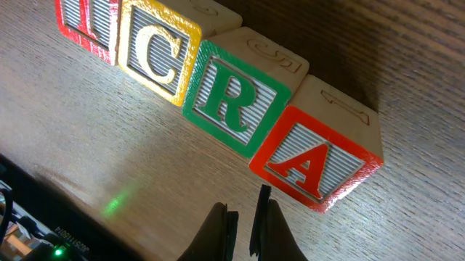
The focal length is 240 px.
If a scanner read this picture from top to bottom, which of the red-lettered block at [86, 17] or the cube at [249, 73] would get scanned first?
(a) the cube (b) the red-lettered block
Answer: b
To tow the cube at [249, 73] over to the red-lettered block at [86, 17], which way should the robot drag it, left or right?
(a) right (b) left
Answer: b
From the camera's viewpoint, on which side of the cube at [249, 73] is the red-lettered block at [86, 17] located: left or right?
(a) right (b) left
Answer: b
